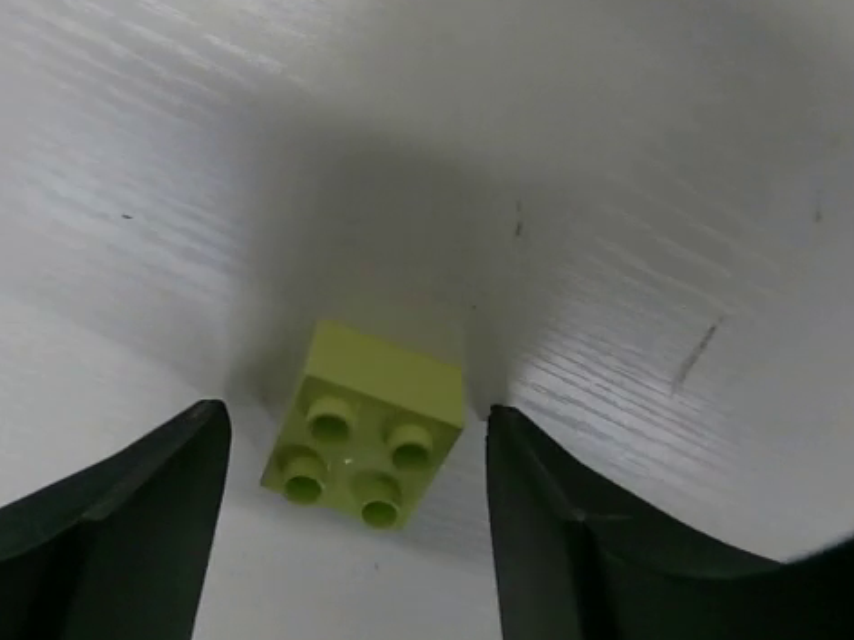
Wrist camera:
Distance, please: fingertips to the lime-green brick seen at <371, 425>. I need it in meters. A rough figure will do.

0.02 m

